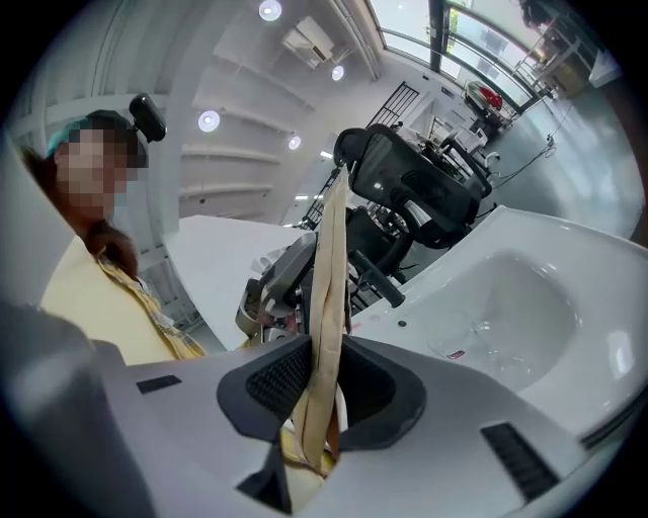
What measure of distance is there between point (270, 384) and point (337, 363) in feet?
0.138

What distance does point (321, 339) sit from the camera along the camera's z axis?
0.093 meters

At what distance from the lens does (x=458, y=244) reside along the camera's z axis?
0.307m

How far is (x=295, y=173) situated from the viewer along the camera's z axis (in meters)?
5.468

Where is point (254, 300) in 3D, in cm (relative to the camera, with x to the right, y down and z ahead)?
(-8.9, 5.1, 17.8)

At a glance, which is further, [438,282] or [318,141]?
[318,141]

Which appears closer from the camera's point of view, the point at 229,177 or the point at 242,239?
the point at 242,239

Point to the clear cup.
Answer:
[478, 339]

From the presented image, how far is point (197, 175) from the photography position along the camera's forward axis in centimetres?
340.4

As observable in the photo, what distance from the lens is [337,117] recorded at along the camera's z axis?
167.21 inches

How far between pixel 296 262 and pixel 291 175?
6428 millimetres

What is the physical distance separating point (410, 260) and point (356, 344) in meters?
1.282

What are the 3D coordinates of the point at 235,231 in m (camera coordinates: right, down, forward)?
(-1.928, -0.619, 2.969)

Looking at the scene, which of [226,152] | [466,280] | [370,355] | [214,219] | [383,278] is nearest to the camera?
[370,355]

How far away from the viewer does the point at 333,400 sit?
8.1 cm

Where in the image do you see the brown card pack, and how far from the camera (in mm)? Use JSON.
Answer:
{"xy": [329, 254], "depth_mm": 103}

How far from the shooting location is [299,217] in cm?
644.4

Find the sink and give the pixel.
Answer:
[577, 254]

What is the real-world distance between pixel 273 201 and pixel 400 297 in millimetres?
6655

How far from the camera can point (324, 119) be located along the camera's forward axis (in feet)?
14.029
